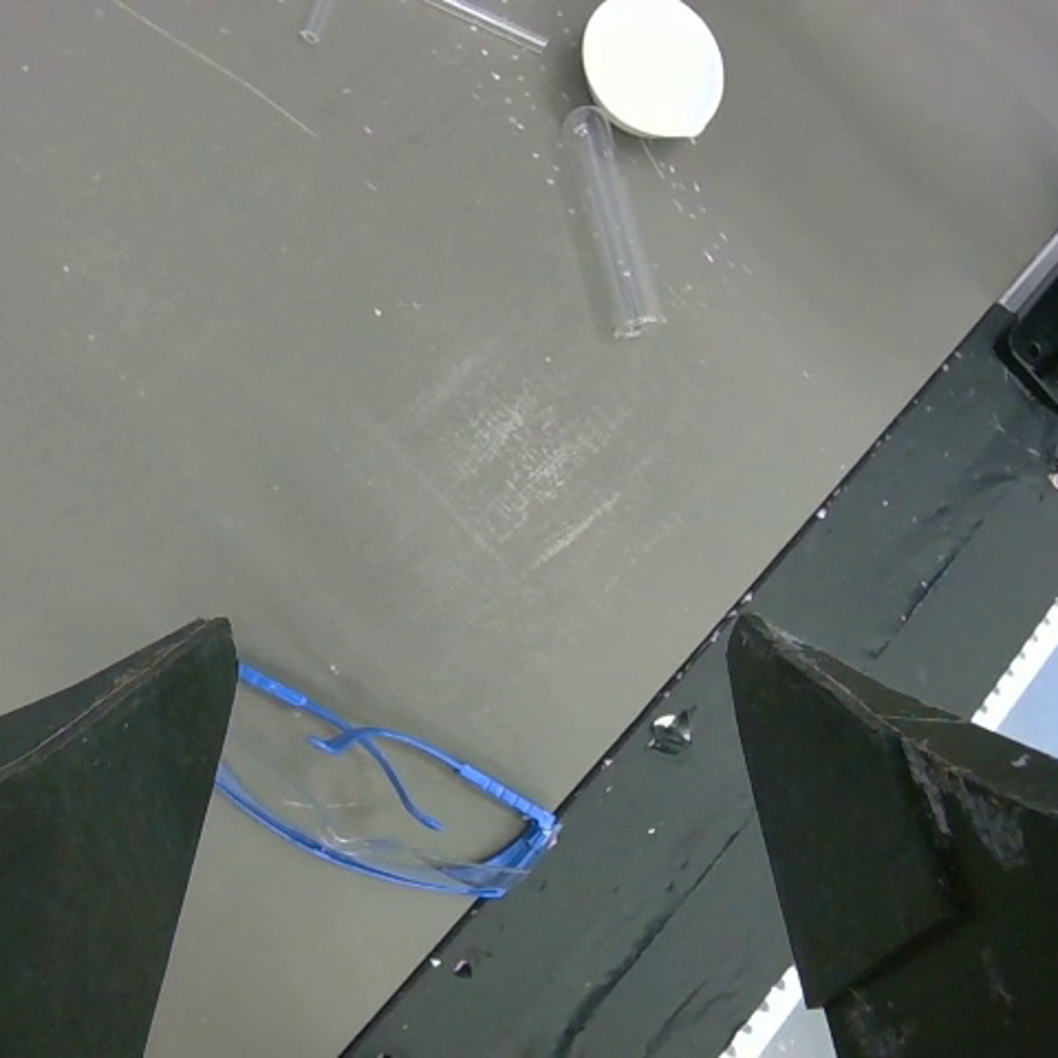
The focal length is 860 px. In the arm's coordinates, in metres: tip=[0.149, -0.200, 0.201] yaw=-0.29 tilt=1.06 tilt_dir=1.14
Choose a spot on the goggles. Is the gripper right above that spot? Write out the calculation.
Goggles: at (384, 805)
Where the gripper would land: (370, 661)
Offset right in the picture ~ 0.007 m
Offset up in the picture ~ -0.054 m
Picture right, in the arm's axes = (cos(yaw), sin(yaw)) = (cos(-0.29), sin(-0.29)) = (0.958, -0.286)
Picture up, in the arm's axes = (-sin(yaw), cos(yaw)) = (0.286, 0.958)
Move = offset right * picture right + offset up * picture up = 0.007 * (0.958, -0.286) + (-0.054) * (0.286, 0.958) = (-0.009, -0.054) m
Target = tip + move = (0.149, -0.200) + (-0.009, -0.054) = (0.140, -0.254) m
Distance to move = sqrt((-0.009)**2 + (-0.054)**2) = 0.055 m
Lined up (within 0.02 m)? 0.055 >= 0.02, so no
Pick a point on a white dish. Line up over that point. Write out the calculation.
White dish: at (653, 62)
Where the gripper would land: (370, 661)
Offset right in the picture ~ 0.116 m
Offset up in the picture ~ 0.257 m
Picture right, in the arm's axes = (cos(yaw), sin(yaw)) = (cos(-0.29), sin(-0.29)) = (0.958, -0.286)
Picture up, in the arm's axes = (-sin(yaw), cos(yaw)) = (0.286, 0.958)
Move = offset right * picture right + offset up * picture up = 0.116 * (0.958, -0.286) + 0.257 * (0.286, 0.958) = (0.185, 0.213) m
Target = tip + move = (0.149, -0.200) + (0.185, 0.213) = (0.334, 0.013) m
Distance to move = sqrt(0.185**2 + 0.213**2) = 0.282 m
Lined up before the move (within 0.02 m)? 0.282 >= 0.02, so no
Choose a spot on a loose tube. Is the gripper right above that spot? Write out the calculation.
Loose tube: at (613, 221)
Where the gripper would land: (370, 661)
Offset right in the picture ~ 0.102 m
Offset up in the picture ~ 0.189 m
Picture right, in the arm's axes = (cos(yaw), sin(yaw)) = (cos(-0.29), sin(-0.29)) = (0.958, -0.286)
Picture up, in the arm's axes = (-sin(yaw), cos(yaw)) = (0.286, 0.958)
Move = offset right * picture right + offset up * picture up = 0.102 * (0.958, -0.286) + 0.189 * (0.286, 0.958) = (0.152, 0.152) m
Target = tip + move = (0.149, -0.200) + (0.152, 0.152) = (0.301, -0.048) m
Distance to move = sqrt(0.152**2 + 0.152**2) = 0.215 m
Lined up (within 0.02 m)? 0.215 >= 0.02, so no
